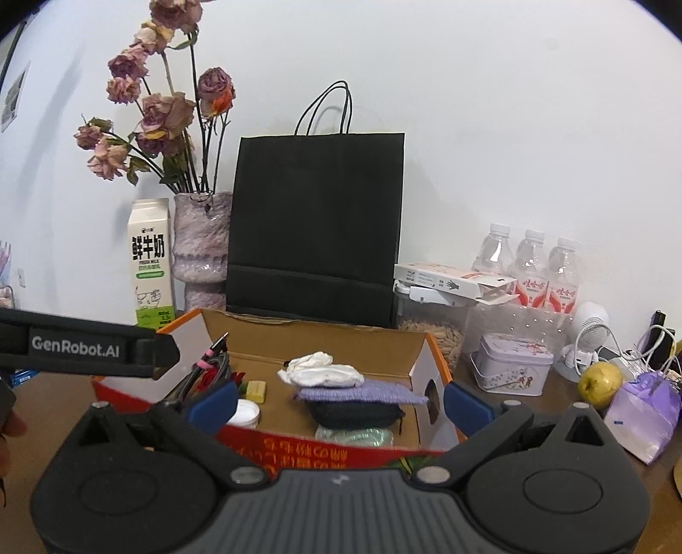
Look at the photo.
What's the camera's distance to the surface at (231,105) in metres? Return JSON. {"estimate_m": 0.304}
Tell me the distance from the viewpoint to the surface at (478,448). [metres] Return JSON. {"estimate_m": 0.064}
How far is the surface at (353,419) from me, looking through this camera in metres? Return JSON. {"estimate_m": 0.229}
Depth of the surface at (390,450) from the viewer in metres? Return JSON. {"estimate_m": 0.193}
